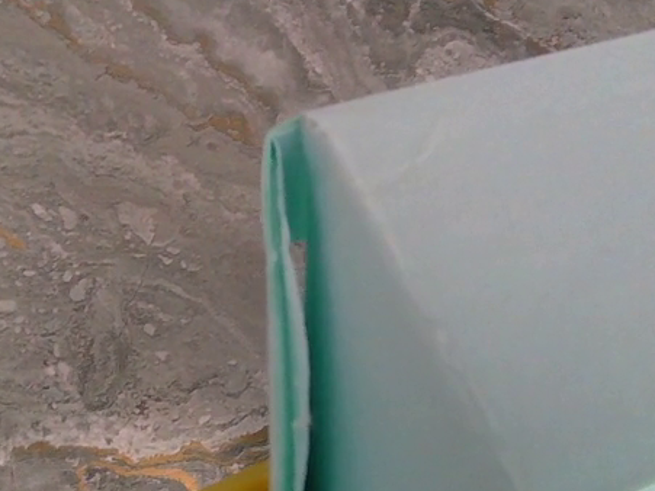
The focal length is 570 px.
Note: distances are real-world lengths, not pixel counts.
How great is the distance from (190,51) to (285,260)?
5.8 centimetres

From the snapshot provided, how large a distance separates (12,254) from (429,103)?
0.381 ft

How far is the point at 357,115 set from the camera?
0.158m

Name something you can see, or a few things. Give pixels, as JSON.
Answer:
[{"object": "paper box", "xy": [535, 295]}]

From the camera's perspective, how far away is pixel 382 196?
0.152 meters

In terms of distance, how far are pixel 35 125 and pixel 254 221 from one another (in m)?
0.056

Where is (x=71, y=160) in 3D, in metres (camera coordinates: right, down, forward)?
(-0.060, -0.020, 0.132)

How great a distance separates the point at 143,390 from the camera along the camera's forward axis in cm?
13.3

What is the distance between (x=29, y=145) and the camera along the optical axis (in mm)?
129

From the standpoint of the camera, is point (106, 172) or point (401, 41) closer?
point (106, 172)

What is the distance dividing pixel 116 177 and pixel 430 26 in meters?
0.100

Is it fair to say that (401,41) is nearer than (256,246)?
No

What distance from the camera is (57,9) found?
0.134m

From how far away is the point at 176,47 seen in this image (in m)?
0.143

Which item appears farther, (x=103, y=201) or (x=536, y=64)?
(x=536, y=64)

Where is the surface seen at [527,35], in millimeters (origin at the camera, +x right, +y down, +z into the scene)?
(63, -66, 184)

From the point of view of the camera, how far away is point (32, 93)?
130 millimetres

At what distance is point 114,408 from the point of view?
0.427 feet
